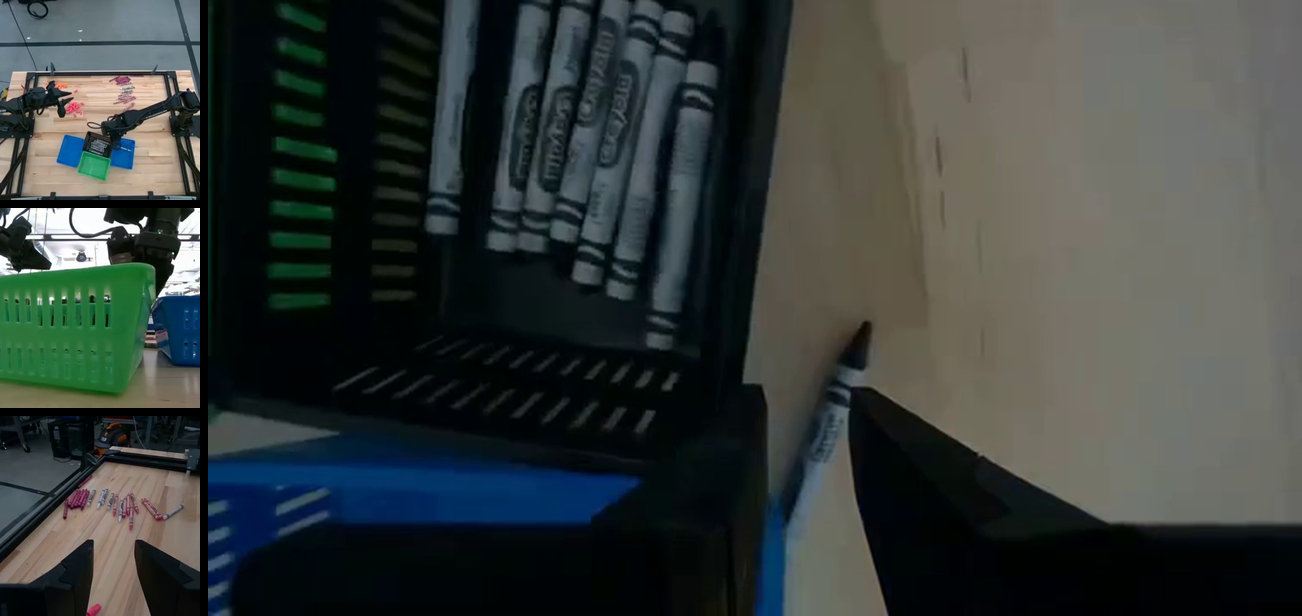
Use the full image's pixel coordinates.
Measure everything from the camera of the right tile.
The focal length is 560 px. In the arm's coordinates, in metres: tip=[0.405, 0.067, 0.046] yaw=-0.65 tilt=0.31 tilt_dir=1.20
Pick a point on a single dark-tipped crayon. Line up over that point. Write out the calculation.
Single dark-tipped crayon: at (826, 424)
Where the gripper would land: (809, 364)
Offset right in the picture ≈ 0.006 m
Offset up in the picture ≈ -0.017 m
Picture right, in the arm's axes = (cos(yaw), sin(yaw)) = (cos(-0.65), sin(-0.65)) = (0.796, -0.605)
Picture up, in the arm's axes = (-sin(yaw), cos(yaw)) = (0.605, 0.796)
Move = offset right * picture right + offset up * picture up = 0.006 * (0.796, -0.605) + (-0.017) * (0.605, 0.796) = (-0.006, -0.017) m
Goal = tip + move = (0.405, 0.067) + (-0.006, -0.017) = (0.399, 0.050) m
Length of the move = sqrt((-0.006)^2 + (-0.017)^2) = 0.018 m
Lined up before moving (within 0.02 m)? 0.018 < 0.02, so yes
